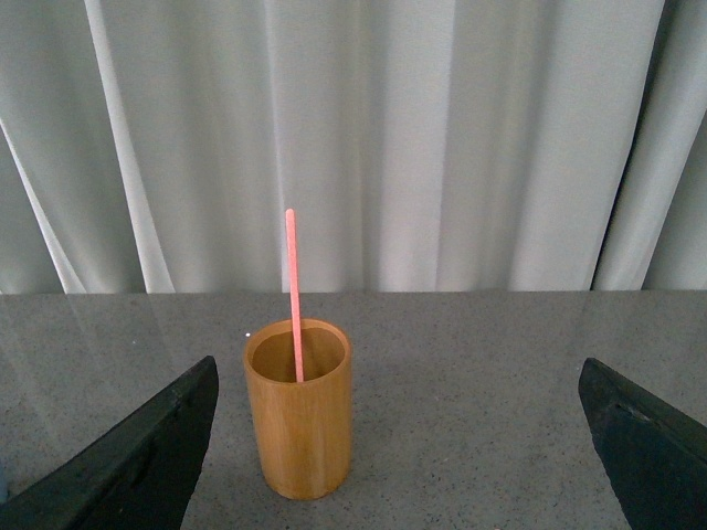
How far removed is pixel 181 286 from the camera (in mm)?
651

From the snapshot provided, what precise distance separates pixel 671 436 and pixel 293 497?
354mm

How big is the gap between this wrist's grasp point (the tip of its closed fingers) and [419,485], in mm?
330

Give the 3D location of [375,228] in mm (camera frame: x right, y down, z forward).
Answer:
(29, -61, 622)

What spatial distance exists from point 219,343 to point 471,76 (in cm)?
44.0

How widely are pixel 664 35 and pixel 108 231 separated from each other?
0.75 m

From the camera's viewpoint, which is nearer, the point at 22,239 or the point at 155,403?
the point at 155,403

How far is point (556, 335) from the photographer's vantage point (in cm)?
56.2

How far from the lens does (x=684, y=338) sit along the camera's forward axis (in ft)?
1.82

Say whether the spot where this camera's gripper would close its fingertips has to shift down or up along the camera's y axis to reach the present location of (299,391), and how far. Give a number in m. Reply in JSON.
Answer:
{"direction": "down", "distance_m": 0.063}

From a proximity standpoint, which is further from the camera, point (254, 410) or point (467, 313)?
point (467, 313)

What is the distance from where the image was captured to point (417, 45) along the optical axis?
0.48 m

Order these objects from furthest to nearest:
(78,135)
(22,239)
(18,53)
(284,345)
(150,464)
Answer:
1. (22,239)
2. (78,135)
3. (18,53)
4. (284,345)
5. (150,464)

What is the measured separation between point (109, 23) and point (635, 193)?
66.1cm

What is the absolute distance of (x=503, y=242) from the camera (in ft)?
2.10

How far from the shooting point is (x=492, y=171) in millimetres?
575

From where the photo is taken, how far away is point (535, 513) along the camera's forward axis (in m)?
0.36

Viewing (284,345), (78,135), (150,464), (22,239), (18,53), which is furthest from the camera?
(22,239)

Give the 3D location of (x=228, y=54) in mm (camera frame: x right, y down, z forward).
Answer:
(-149, -255, 515)

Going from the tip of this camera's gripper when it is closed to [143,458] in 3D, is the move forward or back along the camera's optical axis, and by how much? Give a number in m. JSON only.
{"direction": "back", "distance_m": 0.028}

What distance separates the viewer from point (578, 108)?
526 mm

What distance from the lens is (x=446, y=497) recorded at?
372 mm

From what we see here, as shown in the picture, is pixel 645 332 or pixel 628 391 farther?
pixel 645 332

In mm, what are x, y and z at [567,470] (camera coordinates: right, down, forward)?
(192, 181, 393)

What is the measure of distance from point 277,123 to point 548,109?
1.075ft

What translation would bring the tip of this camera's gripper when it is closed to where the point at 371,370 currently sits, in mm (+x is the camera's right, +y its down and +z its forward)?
(12, 92, 406)

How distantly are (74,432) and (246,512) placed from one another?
0.21m
